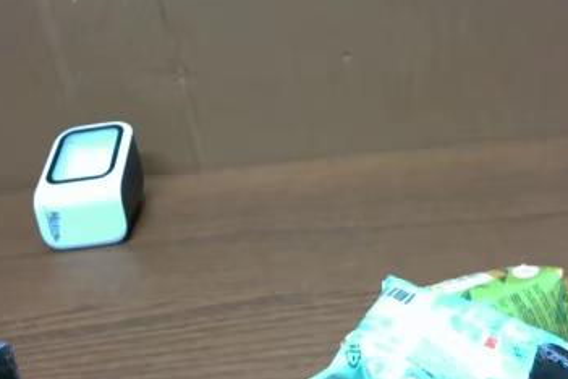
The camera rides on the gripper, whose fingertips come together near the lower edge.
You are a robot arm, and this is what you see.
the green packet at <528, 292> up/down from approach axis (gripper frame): down: 108 millimetres
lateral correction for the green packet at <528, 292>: right
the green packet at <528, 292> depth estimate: 293 millimetres
